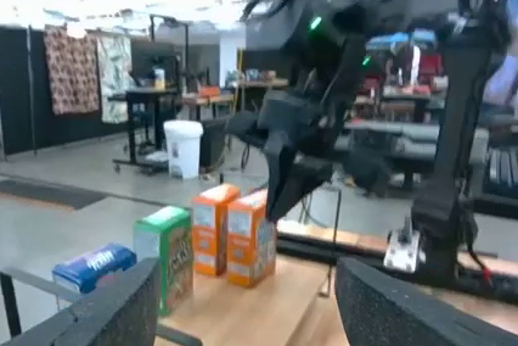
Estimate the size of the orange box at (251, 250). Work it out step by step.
Physical size ≈ 13.1 cm
Edge pixels: (251, 194), (251, 285)
Size in the image = 285 - 194 = 91 px
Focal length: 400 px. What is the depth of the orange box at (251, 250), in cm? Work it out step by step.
Distance = focal length * physical size / size in the image = 400 * 13.1 / 91 = 57.6 cm
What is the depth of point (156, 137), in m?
5.00
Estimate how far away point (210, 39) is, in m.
5.41
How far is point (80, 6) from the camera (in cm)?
558.8
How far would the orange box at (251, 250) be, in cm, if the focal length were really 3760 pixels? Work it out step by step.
Distance = focal length * physical size / size in the image = 3760 * 13.1 / 91 = 541.3 cm
